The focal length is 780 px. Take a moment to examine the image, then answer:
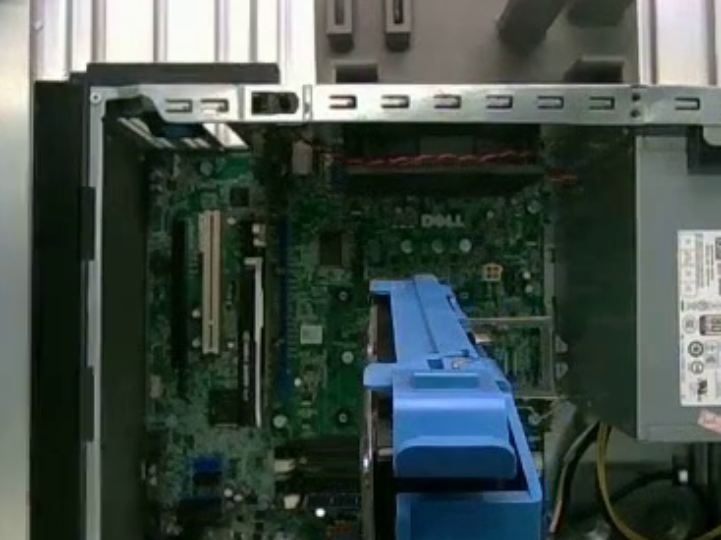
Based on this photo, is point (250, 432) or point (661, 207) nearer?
point (661, 207)

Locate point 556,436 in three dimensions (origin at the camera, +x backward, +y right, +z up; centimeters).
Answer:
(-48.9, 12.4, -10.5)

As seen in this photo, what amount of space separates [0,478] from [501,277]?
341 millimetres

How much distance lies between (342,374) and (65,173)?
0.713 ft

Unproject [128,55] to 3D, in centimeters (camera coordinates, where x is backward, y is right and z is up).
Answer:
(-50.4, -14.9, 13.8)

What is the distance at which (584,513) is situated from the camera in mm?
487

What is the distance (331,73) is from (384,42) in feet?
0.180

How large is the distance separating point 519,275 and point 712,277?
149 millimetres

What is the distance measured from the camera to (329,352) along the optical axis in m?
0.482

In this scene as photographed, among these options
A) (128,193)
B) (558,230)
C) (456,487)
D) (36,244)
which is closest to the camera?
(456,487)

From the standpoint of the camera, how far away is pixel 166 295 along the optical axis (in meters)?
0.482

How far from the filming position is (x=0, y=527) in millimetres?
501

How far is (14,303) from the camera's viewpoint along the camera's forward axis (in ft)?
1.651

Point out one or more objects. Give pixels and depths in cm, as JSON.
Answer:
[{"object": "grey power supply", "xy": [716, 291], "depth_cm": 34.0}]

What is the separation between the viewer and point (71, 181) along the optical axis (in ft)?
1.071

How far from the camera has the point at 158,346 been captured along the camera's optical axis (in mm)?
482

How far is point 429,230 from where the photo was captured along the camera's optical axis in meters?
0.482

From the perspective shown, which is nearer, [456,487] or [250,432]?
[456,487]
